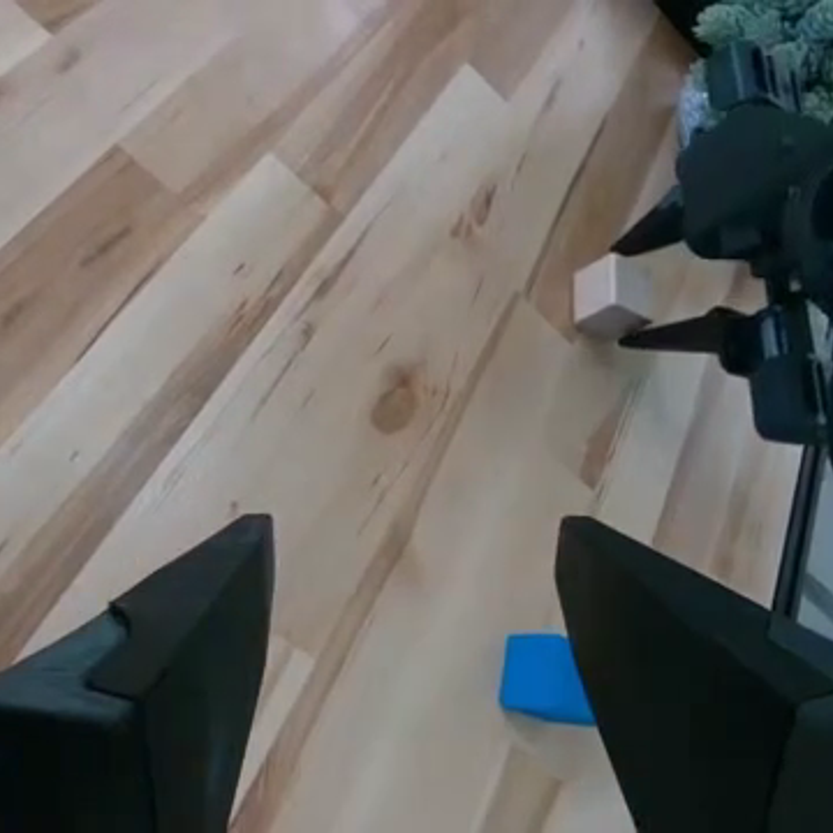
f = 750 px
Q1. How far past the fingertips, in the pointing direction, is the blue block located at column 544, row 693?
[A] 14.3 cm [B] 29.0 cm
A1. A

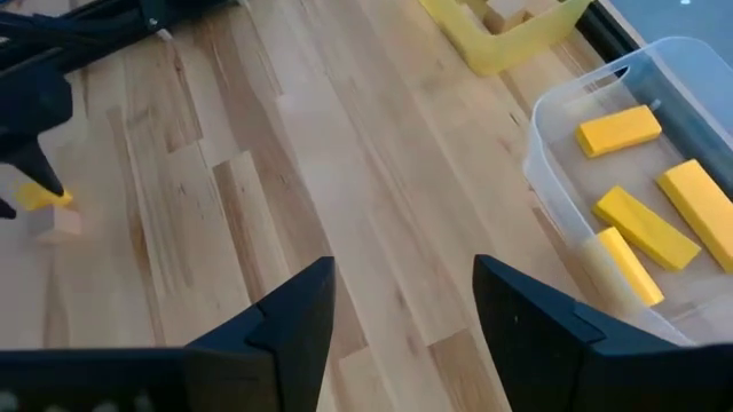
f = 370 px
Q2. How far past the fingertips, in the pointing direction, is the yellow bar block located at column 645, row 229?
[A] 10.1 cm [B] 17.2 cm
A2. B

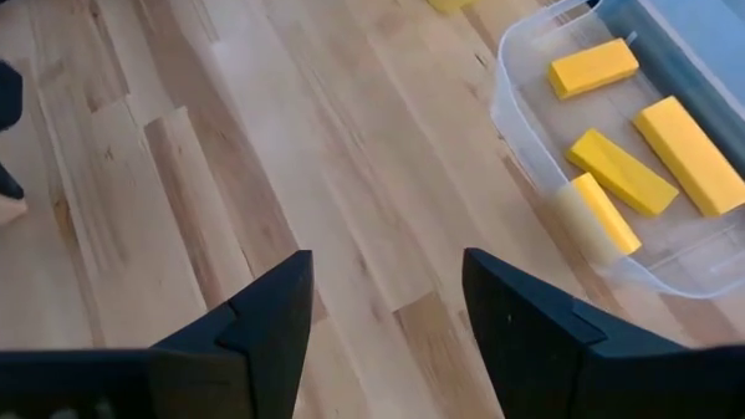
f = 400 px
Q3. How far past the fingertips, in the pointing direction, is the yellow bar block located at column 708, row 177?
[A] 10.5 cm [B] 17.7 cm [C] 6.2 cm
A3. B

